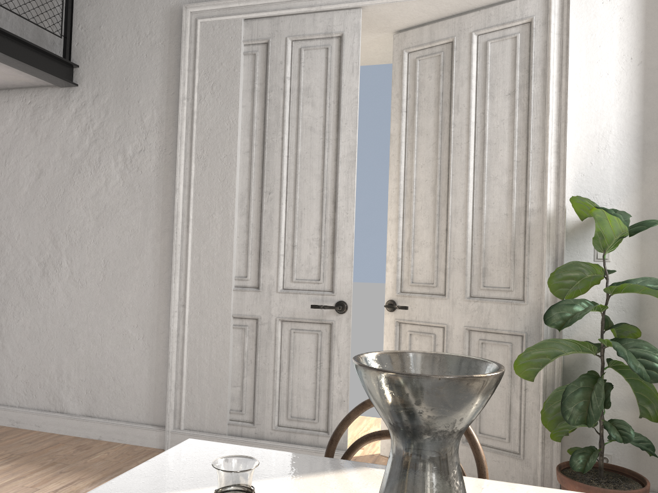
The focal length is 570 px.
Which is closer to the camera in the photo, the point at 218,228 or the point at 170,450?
the point at 170,450

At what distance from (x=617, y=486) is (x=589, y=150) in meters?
1.67

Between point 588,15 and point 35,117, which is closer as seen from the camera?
point 588,15

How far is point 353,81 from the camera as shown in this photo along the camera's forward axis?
3476 millimetres

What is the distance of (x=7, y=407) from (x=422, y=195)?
3310 millimetres

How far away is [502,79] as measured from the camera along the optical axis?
10.9 feet

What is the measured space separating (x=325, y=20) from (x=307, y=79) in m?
0.37

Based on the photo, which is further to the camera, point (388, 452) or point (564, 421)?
point (388, 452)

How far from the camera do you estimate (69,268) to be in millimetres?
4022

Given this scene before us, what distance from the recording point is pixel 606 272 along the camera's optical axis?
8.74 feet

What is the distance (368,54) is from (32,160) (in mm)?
2587

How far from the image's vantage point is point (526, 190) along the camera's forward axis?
321 cm

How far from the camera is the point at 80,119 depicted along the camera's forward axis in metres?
4.04

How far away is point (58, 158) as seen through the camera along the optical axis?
13.4ft

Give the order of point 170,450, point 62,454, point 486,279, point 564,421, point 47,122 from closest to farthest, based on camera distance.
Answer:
point 170,450 < point 564,421 < point 486,279 < point 62,454 < point 47,122

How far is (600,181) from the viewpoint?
3032 mm

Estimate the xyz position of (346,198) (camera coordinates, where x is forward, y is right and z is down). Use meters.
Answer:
(3.46, 0.10, -0.32)

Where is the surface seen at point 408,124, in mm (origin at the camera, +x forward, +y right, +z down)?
(3735, 520, -830)

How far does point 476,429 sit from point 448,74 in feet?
7.10

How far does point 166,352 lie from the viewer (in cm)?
377

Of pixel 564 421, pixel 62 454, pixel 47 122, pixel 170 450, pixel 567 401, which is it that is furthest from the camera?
pixel 47 122

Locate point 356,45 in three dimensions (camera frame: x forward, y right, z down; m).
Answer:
(3.48, 0.17, -1.26)

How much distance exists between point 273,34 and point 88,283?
2102mm
